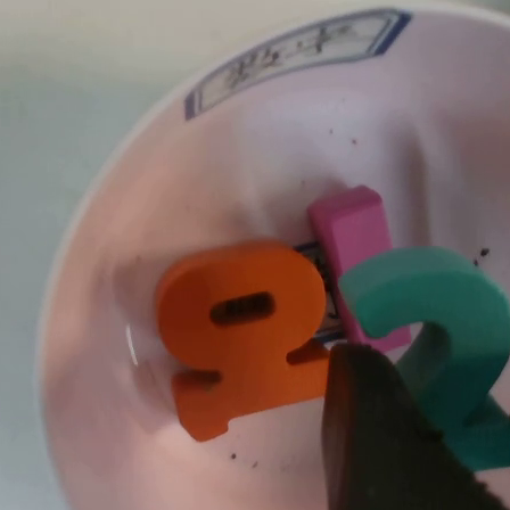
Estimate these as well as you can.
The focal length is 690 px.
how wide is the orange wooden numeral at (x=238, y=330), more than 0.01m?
yes
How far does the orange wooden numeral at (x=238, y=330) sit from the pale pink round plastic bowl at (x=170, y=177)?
0.037m
